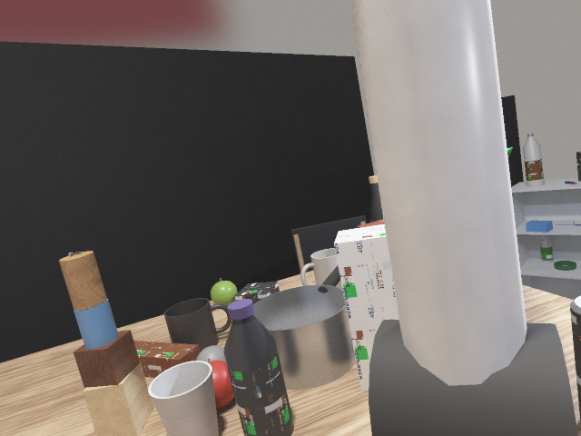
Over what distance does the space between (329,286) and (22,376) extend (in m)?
0.664

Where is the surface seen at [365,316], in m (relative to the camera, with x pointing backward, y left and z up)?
(-0.500, -0.098, -0.128)

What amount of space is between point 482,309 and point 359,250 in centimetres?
26.8

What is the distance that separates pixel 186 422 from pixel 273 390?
0.110 metres

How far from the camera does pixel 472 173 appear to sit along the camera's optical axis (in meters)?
0.208

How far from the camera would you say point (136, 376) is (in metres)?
0.549

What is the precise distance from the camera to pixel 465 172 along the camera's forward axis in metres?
0.208

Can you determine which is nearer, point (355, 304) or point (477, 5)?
point (477, 5)

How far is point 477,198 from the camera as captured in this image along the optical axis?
0.210 metres

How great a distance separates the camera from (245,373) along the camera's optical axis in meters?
0.436

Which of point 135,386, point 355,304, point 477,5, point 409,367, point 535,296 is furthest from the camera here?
point 535,296

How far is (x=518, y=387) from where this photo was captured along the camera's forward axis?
0.213 metres

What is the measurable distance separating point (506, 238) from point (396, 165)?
0.244 ft

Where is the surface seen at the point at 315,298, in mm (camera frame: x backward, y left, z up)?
(-695, -45, -146)

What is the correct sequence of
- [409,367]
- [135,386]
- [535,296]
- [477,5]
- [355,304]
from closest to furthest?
[477,5]
[409,367]
[355,304]
[135,386]
[535,296]

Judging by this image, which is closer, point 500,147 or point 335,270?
point 500,147

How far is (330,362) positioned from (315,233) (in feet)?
5.263

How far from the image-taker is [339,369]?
0.562m

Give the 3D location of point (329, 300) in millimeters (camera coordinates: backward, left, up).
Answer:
(-681, -68, -146)

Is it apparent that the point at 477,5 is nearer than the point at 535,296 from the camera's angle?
Yes

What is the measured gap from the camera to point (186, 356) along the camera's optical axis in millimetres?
646

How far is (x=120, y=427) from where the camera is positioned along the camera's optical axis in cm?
51.8

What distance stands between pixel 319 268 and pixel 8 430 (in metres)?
0.612
